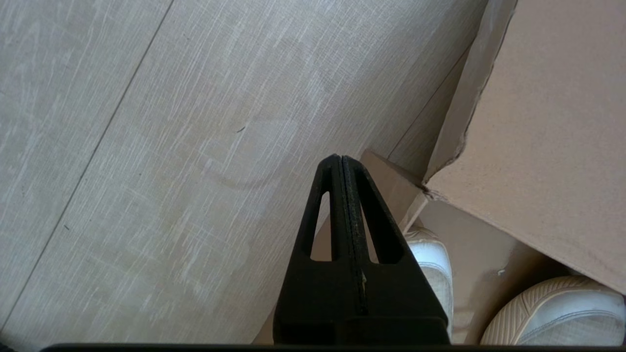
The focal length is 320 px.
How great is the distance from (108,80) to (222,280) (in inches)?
7.61

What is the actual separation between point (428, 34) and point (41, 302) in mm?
415

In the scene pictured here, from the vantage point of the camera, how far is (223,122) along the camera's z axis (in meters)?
0.257

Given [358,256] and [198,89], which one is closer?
[358,256]

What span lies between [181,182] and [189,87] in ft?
0.258

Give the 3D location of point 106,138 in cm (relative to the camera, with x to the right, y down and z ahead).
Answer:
(-16.6, -3.3, 25.4)

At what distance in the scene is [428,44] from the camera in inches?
9.96

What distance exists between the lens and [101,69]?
0.241 metres

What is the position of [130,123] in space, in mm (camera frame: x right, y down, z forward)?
(-145, -44, 252)

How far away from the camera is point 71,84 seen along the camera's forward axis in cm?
24.2

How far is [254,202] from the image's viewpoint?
0.277 m

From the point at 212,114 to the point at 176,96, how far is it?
0.030 meters

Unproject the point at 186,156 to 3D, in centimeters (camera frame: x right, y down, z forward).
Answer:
(-10.4, -1.9, 26.2)

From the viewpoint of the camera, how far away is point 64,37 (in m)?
0.234

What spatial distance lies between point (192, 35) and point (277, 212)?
157 millimetres

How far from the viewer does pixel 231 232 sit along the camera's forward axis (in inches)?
11.15

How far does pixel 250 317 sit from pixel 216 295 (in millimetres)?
40

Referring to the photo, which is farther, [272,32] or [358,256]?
[272,32]

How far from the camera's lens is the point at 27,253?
27.6 centimetres

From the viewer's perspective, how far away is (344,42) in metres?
0.248
